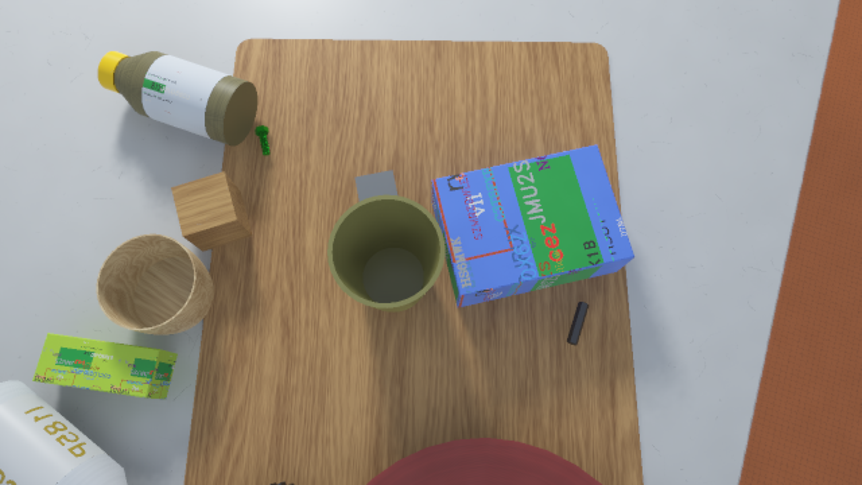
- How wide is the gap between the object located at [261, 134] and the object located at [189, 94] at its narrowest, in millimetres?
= 5
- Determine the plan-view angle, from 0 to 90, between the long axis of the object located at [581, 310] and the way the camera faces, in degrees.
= 20
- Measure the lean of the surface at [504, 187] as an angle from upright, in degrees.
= 90
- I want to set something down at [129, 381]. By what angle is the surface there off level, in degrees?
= 0
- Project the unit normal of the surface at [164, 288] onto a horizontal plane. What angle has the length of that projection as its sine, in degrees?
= 0
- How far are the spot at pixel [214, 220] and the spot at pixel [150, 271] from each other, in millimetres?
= 72
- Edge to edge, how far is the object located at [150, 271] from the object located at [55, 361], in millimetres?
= 9
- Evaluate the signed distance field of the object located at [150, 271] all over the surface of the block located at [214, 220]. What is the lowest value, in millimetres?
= 5
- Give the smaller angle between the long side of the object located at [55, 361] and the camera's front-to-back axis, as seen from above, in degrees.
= 82
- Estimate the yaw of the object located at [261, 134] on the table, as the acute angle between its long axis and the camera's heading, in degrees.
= 15
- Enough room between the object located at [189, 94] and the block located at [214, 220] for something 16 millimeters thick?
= yep
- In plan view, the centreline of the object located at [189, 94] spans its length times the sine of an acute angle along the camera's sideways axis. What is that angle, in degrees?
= 70
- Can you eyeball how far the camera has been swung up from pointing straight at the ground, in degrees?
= 16
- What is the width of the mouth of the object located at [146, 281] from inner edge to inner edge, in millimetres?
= 63
